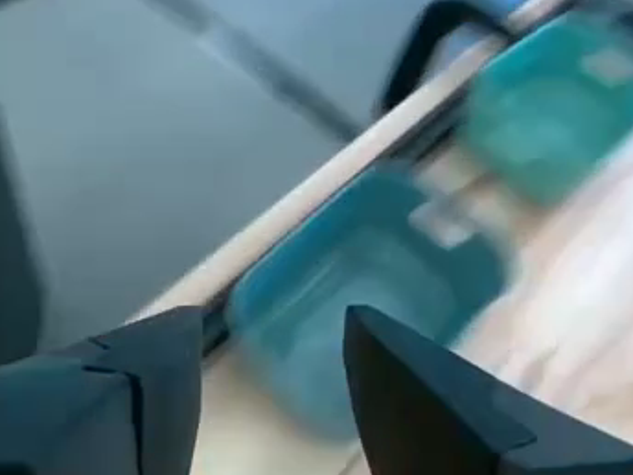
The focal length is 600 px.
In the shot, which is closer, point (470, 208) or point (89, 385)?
point (89, 385)

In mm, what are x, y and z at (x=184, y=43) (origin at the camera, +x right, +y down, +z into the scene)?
(-390, -573, 1712)

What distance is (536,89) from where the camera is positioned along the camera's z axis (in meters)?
0.531

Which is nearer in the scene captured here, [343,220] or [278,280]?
[278,280]

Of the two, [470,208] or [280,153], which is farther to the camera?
[280,153]

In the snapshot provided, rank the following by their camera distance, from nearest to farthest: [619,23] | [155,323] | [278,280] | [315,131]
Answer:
[155,323]
[278,280]
[619,23]
[315,131]

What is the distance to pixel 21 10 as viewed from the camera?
1646mm

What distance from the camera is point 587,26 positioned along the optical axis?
1.671 ft

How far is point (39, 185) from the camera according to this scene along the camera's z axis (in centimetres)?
133.3

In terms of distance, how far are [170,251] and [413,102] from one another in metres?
0.942

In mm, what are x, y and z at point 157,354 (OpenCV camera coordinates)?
(-22, 16, 81)

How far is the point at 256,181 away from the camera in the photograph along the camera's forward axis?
4.891 ft

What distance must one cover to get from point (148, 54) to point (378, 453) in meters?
1.733

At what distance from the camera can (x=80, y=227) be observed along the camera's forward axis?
1.296m

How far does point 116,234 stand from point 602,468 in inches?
53.16

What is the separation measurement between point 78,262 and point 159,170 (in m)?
0.320

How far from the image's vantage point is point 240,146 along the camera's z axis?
60.61 inches

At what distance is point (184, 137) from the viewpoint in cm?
151.3

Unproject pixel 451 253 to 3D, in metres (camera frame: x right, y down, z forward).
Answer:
(0.081, 0.010, 0.385)

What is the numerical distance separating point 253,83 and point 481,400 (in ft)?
5.515

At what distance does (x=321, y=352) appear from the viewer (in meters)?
0.357

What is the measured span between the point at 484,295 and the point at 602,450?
0.308 meters

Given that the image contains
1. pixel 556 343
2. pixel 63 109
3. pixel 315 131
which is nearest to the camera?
pixel 556 343
